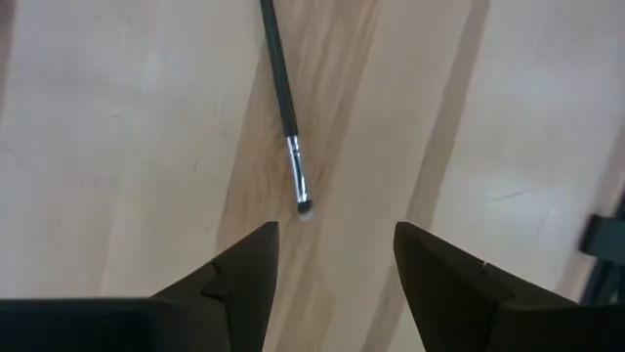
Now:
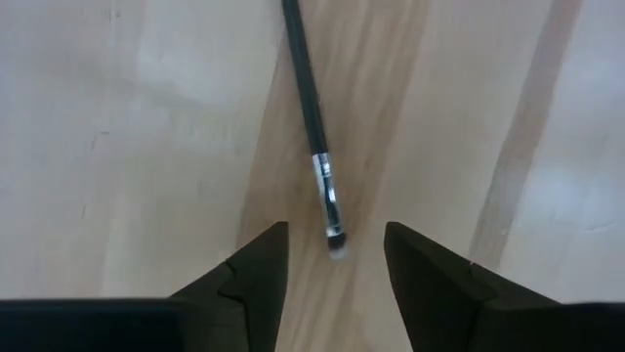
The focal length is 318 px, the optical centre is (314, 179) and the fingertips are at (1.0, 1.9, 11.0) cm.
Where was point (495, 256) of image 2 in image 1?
[426, 219]
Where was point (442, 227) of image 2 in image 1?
[387, 196]
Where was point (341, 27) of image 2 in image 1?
[309, 39]
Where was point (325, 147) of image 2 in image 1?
[296, 131]
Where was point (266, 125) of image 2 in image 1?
[249, 114]
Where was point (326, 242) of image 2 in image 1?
[296, 207]
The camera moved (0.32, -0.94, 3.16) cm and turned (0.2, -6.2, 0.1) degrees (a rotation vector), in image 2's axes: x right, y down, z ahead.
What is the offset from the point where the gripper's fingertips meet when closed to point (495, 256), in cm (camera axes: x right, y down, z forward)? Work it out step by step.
In image 1: (426, 219)
Lens distortion: small
With the camera's turn undone = (426, 219) rotated by (-0.2, 6.2, -0.1) degrees = (467, 222)
Parallax in y = 222 − 256 = -34 px
Pixels from centre = 222 − 179 = 43 px
Depth = (focal length × move down − pixels from centre × move ahead) ÷ parallax = (318 × (-0.94) − 43 × 3.16) ÷ (-34) = (-298.92 − 135.88) ÷ (-34) = -434.8 ÷ (-34) = 12.8 cm
Right of the camera ≈ 7.4 cm
Down from the camera ≈ 3.2 cm
Offset = (right, down, depth) − fingertips = (7.4, 3.2, 12.8) − (1.0, 1.9, 11.0) = (6.4, 1.3, 1.8) cm
Is that point where the fingertips would close? no
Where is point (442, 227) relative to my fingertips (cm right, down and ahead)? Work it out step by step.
In image 1: (387, 196)
Lens distortion: small
With the camera's turn undone = (387, 196) rotated by (-0.2, 6.2, -0.1) degrees = (424, 198)
Parallax in y = 198 − 227 = -29 px
Pixels from centre = 198 − 179 = 19 px
Depth = (focal length × move down − pixels from centre × move ahead) ÷ parallax = (318 × (-0.94) − 19 × 3.16) ÷ (-29) = (-298.92 − 60.04) ÷ (-29) = -358.96 ÷ (-29) = 12.4 cm
Right of the camera = (x − centre x) × depth ÷ focal length = (442 − 314) × 12.4 ÷ 318 = 5.0 cm
Down from the camera = (y − centre y) × depth ÷ focal length = (227 − 179) × 12.4 ÷ 318 = 1.9 cm
Offset = (right, down, depth) − fingertips = (5.0, 1.9, 12.4) − (1.0, 1.9, 11.0) = (4.0, 0.0, 1.4) cm
Is that point where the fingertips would close? maybe
